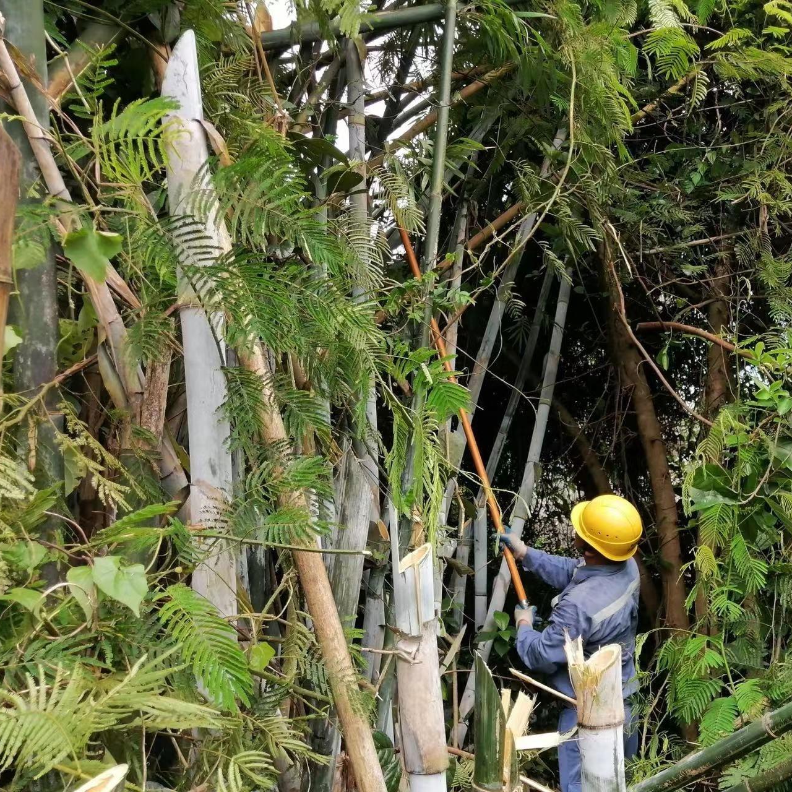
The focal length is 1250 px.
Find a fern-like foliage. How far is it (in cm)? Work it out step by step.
Pixel: (206, 646)
Edge pixels: (169, 586), (243, 704)
Size in pixels = √((243 − 169)² + (704 − 586)²) = 139 px
Real size ≈ 25.0 cm
Depth = focal length × real size / size in pixels = 1250 × 25.0 / 139 = 224.8 cm
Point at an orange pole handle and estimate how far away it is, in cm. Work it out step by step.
Pixel: (468, 435)
Edge pixels: (397, 224), (525, 605)
Size in pixels = √((525 − 397)² + (605 − 224)²) = 402 px
Real size ≈ 143.8 cm
Depth = focal length × real size / size in pixels = 1250 × 143.8 / 402 = 447.1 cm
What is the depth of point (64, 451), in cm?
246.4
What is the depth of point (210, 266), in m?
2.356
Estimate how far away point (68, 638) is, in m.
2.238
